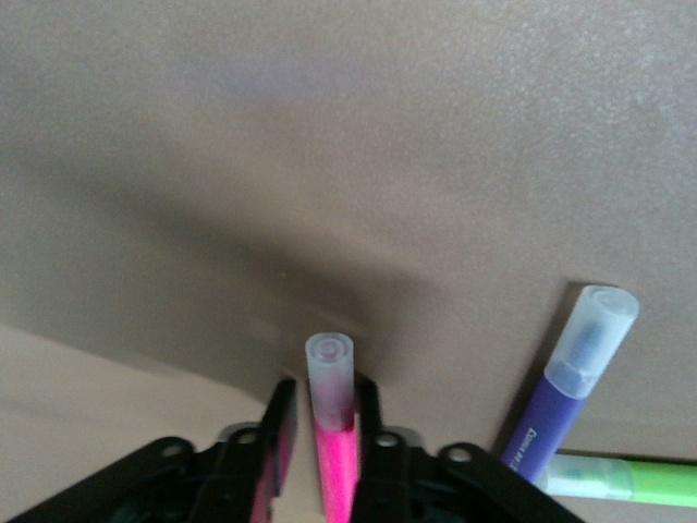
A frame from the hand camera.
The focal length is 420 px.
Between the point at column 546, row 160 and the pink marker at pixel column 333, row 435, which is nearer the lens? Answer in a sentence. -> The point at column 546, row 160 sits closer.
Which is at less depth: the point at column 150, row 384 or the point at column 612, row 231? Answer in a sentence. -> The point at column 612, row 231 is nearer the lens.
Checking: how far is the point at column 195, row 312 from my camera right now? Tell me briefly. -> Depth: 5.4 inches.
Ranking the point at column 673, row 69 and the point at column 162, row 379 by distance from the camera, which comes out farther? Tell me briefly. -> Looks like the point at column 162, row 379.
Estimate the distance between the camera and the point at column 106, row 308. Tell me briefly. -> Somewhere near 5.4 inches.
